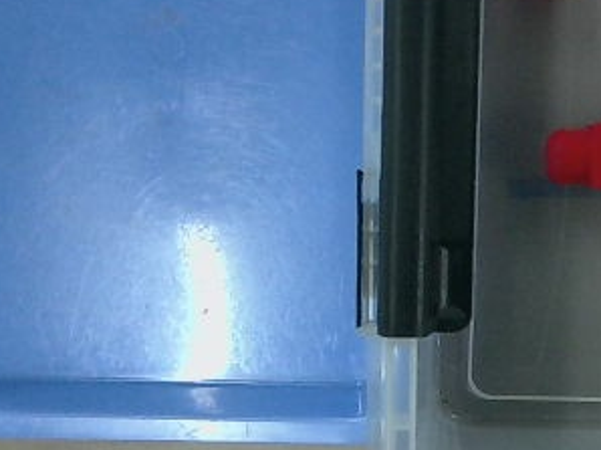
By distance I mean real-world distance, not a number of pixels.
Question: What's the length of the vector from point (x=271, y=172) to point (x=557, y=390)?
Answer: About 7.3 inches

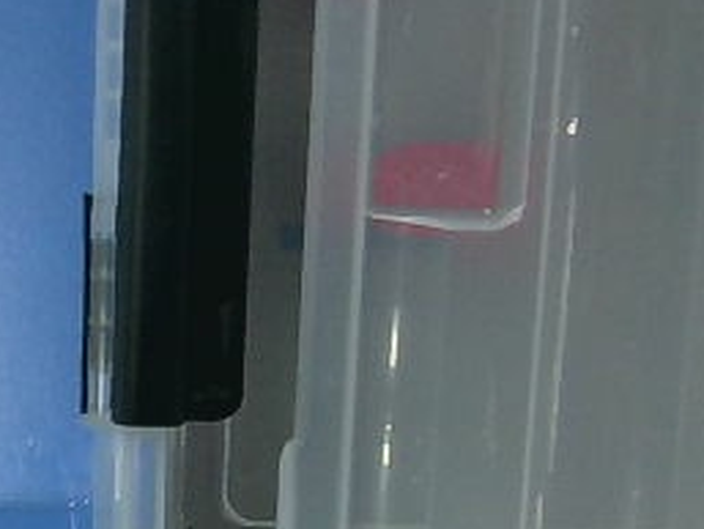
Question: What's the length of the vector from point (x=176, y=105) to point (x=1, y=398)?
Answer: About 8.0 inches

